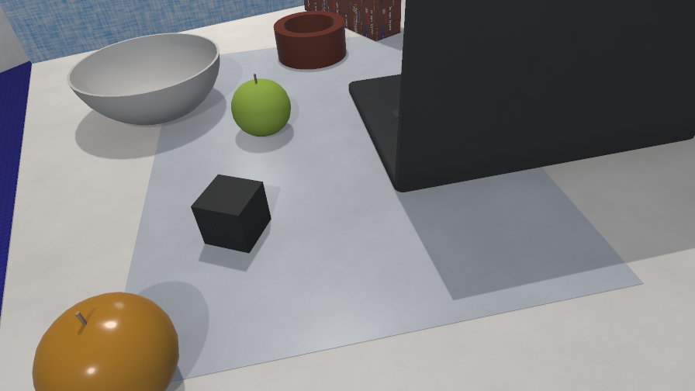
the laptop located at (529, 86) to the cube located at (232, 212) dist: 27 cm
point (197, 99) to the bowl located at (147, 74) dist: 14 cm
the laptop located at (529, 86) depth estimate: 38 cm
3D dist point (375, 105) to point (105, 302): 37 cm
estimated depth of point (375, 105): 55 cm
